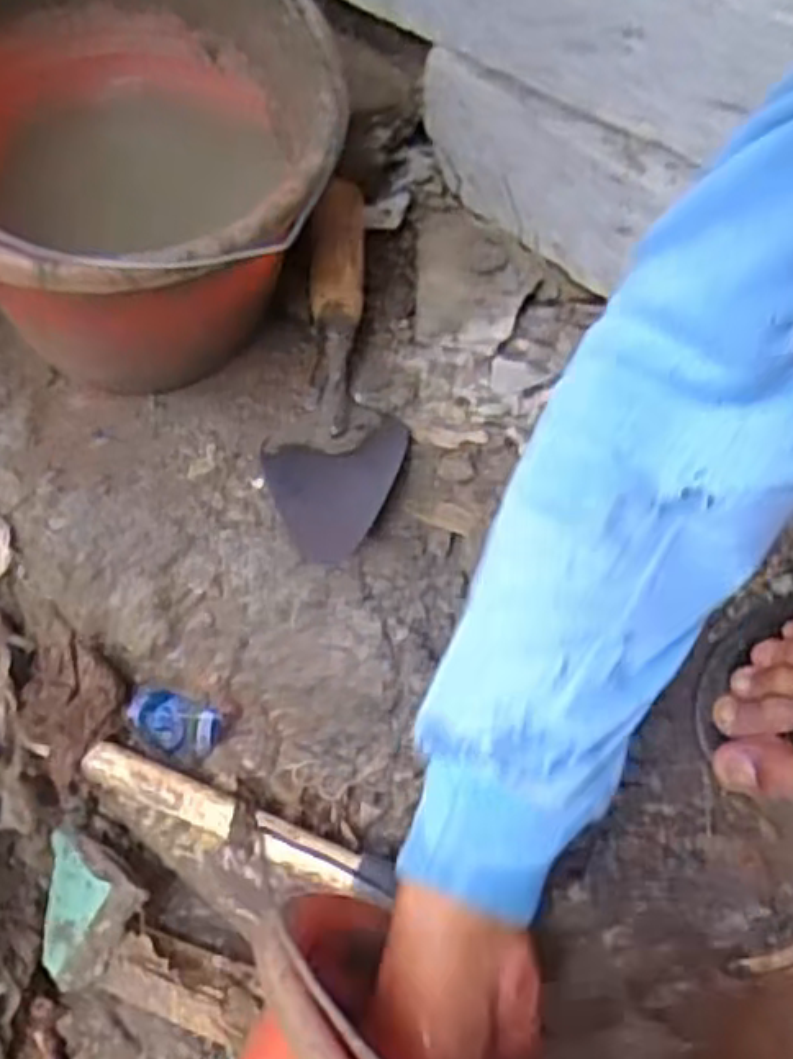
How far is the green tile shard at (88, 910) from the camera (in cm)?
61.6
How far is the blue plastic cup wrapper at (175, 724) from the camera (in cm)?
59.2
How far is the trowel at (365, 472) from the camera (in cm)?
60.6
